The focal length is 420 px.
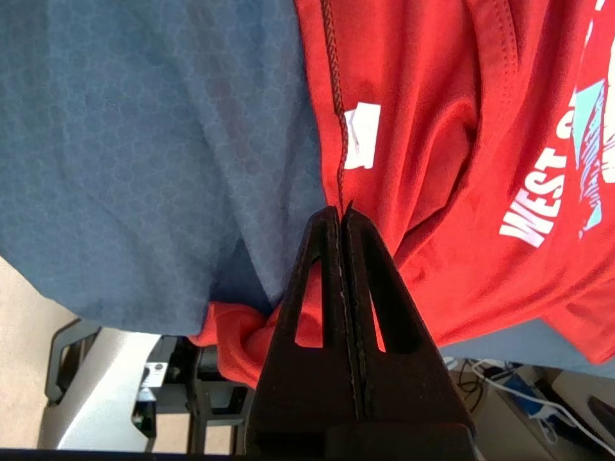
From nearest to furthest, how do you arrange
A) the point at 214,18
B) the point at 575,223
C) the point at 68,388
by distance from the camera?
the point at 214,18
the point at 575,223
the point at 68,388

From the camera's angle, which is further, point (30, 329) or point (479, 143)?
point (30, 329)

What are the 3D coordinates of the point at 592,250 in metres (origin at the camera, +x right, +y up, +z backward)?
(0.191, -0.013, -0.278)

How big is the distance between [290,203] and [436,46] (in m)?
0.09

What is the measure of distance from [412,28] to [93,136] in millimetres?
126

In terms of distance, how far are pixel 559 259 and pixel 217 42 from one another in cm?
24.4

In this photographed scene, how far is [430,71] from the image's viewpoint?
0.17 metres

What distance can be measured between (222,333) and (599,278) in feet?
0.84

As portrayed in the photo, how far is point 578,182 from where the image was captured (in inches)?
9.25

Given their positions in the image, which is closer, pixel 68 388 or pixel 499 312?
pixel 499 312

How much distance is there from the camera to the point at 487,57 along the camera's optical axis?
0.16m

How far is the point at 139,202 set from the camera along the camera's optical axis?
6.97 inches

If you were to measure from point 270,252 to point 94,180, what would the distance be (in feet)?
0.26

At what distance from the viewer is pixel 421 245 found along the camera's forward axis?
202mm

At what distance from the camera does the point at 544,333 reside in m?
0.37

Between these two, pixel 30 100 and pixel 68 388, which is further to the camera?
pixel 68 388

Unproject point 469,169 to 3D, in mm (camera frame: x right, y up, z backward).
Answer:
(72, 27, -187)

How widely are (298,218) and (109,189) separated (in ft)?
0.27

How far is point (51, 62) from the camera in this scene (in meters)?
0.14

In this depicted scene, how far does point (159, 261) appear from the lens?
0.20 m

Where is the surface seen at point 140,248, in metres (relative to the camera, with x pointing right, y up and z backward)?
(-0.080, -0.009, -0.197)

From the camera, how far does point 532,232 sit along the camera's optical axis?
0.778 ft

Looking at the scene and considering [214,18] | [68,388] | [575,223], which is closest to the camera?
[214,18]
